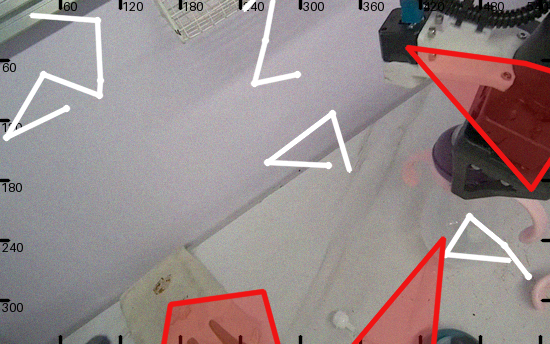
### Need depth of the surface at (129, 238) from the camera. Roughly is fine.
569 millimeters.

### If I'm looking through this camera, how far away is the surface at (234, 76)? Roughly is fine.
513 millimeters.

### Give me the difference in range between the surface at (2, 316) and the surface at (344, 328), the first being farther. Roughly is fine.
164 millimeters.

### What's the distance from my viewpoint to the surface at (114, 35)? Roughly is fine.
431 millimeters.

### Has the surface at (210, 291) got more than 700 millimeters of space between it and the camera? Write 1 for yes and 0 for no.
0

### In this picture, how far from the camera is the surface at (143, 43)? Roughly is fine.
447 millimeters.

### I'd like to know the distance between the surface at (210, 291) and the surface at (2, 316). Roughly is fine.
349 millimeters.

